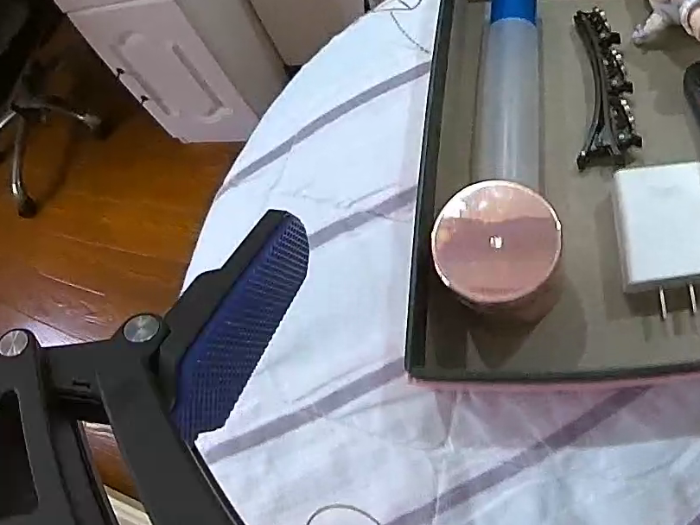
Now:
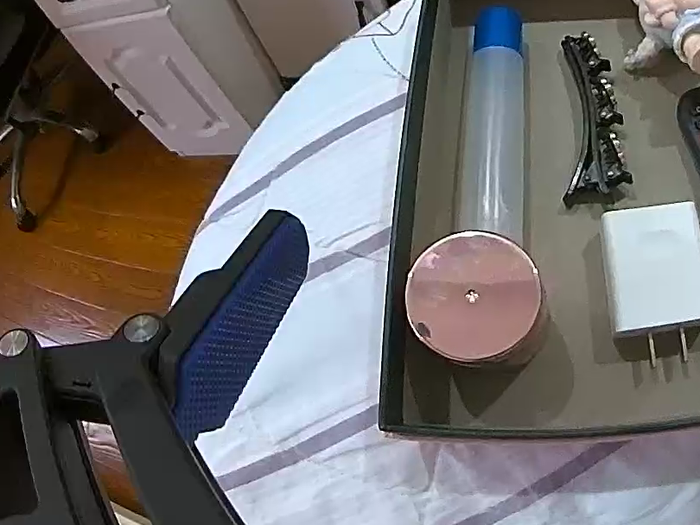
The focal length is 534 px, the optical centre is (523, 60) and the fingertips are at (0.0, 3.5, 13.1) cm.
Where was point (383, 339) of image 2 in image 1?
[409, 284]
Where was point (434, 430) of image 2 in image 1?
[456, 375]
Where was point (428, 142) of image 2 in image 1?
[449, 103]
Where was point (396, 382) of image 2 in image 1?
[419, 327]
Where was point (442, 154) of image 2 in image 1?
[461, 116]
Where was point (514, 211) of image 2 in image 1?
[530, 170]
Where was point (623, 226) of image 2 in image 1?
[634, 184]
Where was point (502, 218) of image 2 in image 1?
[519, 175]
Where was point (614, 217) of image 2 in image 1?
[625, 175]
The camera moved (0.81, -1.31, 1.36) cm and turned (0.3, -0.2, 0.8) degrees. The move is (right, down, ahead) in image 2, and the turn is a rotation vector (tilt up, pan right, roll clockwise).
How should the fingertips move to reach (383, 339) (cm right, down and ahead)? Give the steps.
Match in image 1: (409, 284)
Lens distortion: too large to triangulate
Depth ≈ 14.4 cm
Right of the camera ≈ -4.3 cm
Down from the camera ≈ 8.6 cm
From the fingertips = (right, down, depth) − fingertips = (-4.3, 8.6, 14.4) − (0.0, 3.5, 13.1) = (-4.3, 5.1, 1.3) cm
Would the fingertips close on that exact spot? no
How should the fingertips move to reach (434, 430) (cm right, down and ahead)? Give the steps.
Match in image 1: (456, 375)
Lens distortion: too large to triangulate
Depth ≈ 12.9 cm
Right of the camera ≈ -2.6 cm
Down from the camera ≈ 11.0 cm
From the fingertips = (right, down, depth) − fingertips = (-2.6, 11.0, 12.9) − (0.0, 3.5, 13.1) = (-2.6, 7.5, -0.2) cm
Would the fingertips close on that exact spot? no
